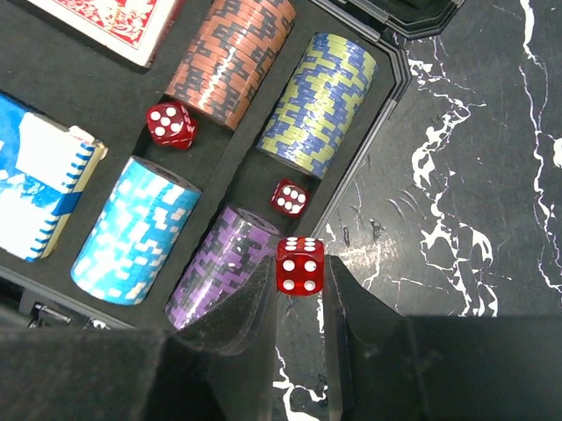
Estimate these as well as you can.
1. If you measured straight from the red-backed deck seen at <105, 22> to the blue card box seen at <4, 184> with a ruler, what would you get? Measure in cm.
About 9.0 cm apart.
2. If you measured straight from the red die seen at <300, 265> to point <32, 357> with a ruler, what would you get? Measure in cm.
About 10.9 cm apart.
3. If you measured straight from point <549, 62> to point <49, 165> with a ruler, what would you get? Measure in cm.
About 31.9 cm apart.
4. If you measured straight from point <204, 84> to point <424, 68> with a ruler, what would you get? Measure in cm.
About 15.7 cm apart.
